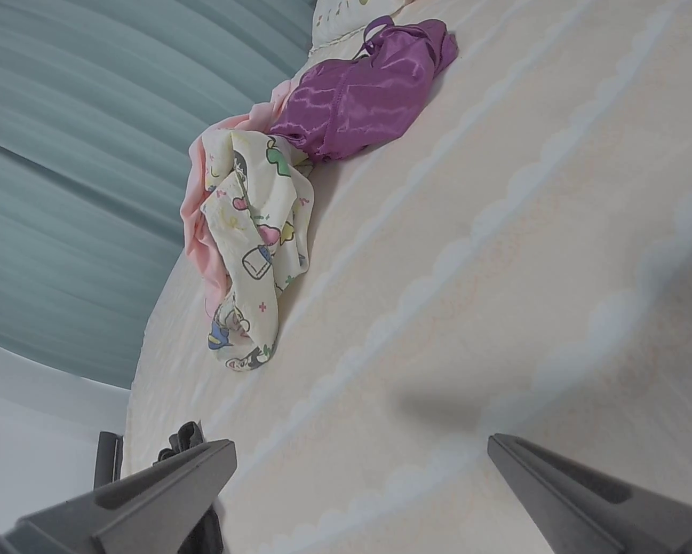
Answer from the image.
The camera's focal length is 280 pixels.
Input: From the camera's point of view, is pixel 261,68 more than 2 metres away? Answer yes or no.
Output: no
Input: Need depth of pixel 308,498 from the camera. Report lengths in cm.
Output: Looks like 14.1 centimetres.
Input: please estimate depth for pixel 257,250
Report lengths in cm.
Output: Maybe 23.1 centimetres.
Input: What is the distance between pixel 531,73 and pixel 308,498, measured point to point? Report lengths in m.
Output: About 0.325 metres, straight-line.
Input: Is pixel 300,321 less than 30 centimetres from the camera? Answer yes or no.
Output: yes
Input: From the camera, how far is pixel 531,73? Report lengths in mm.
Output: 149 millimetres from the camera.
